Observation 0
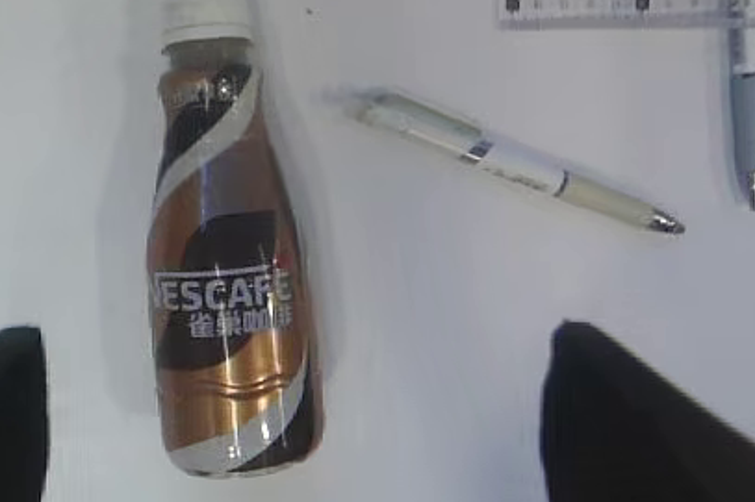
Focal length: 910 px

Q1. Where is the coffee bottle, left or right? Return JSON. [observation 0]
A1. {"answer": "left"}

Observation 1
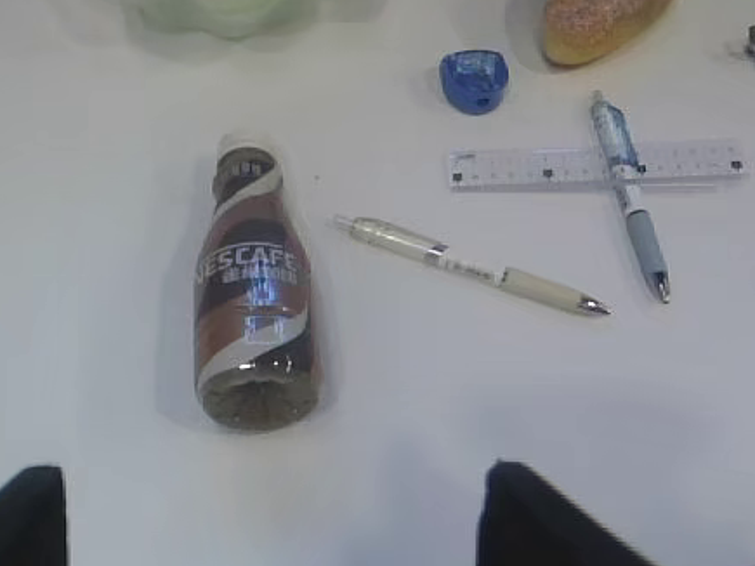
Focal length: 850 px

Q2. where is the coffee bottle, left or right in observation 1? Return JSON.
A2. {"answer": "left"}

